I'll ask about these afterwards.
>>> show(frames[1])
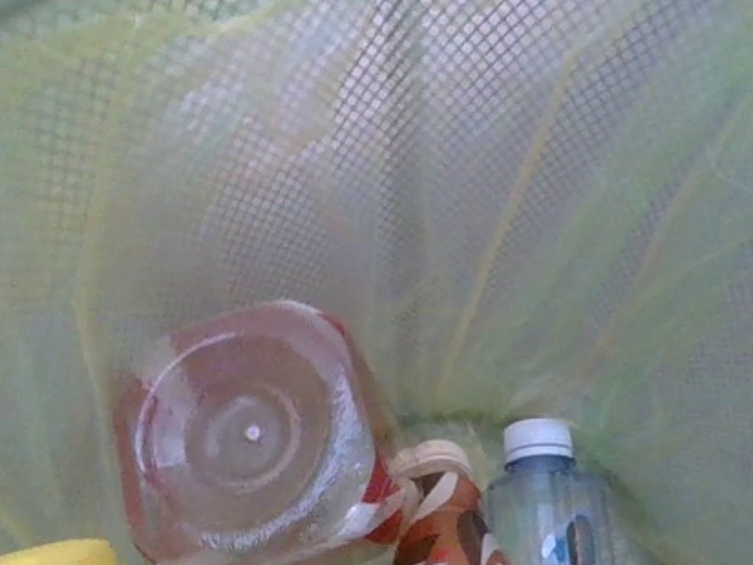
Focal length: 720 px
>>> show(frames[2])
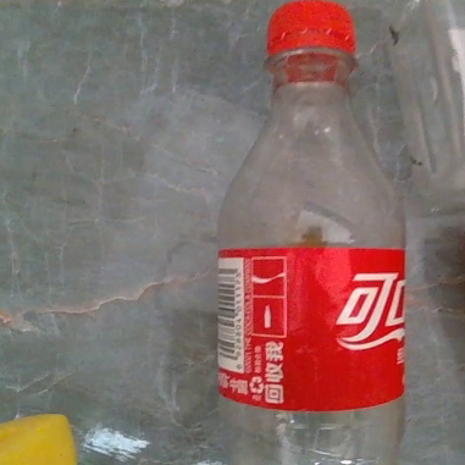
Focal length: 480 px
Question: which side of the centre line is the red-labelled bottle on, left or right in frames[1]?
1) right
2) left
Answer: 2

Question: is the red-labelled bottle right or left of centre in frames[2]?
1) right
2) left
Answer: 1

